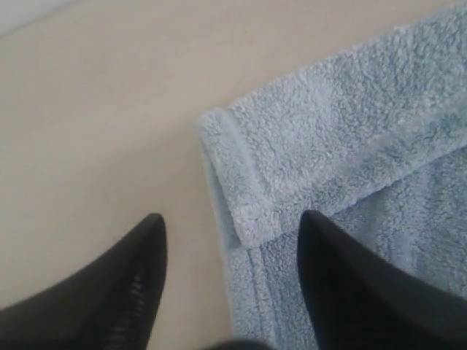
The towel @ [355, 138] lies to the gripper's right.
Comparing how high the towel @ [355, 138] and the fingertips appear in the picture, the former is higher.
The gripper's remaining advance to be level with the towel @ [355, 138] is 8.1 centimetres.
